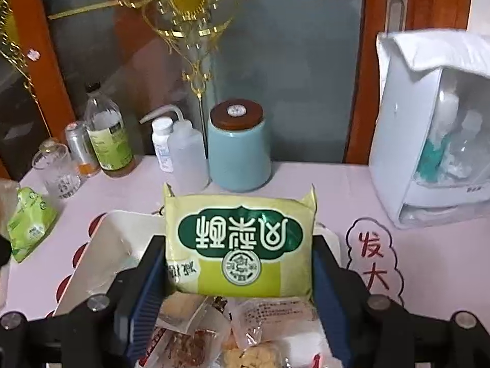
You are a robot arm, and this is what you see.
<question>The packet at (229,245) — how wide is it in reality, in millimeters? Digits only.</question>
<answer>36</answer>
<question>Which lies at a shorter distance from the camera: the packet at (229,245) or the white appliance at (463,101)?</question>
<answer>packet</answer>
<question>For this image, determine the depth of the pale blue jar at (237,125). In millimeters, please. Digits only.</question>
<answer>478</answer>
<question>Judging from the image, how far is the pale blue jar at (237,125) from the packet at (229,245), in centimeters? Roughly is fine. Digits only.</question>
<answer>38</answer>
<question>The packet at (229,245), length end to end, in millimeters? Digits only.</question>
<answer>52</answer>
